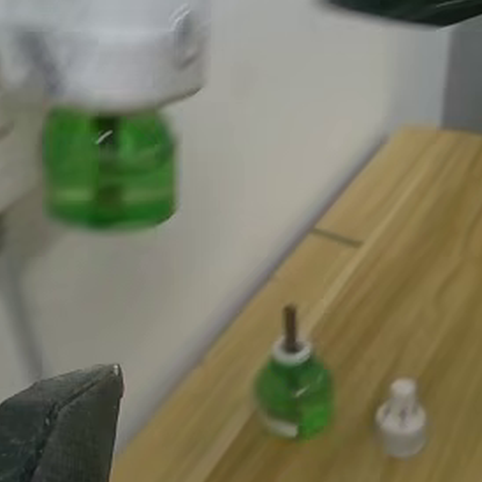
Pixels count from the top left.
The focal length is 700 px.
**Question:** Does the white cap at (403, 421) measure less than 4.3 cm from side to side? True or false?
**Answer:** true

**Question:** how long the white cap at (403, 421) is?
**Answer:** about 3.9 cm

**Question:** the depth at the white cap at (403, 421)?
**Answer:** about 35.9 cm

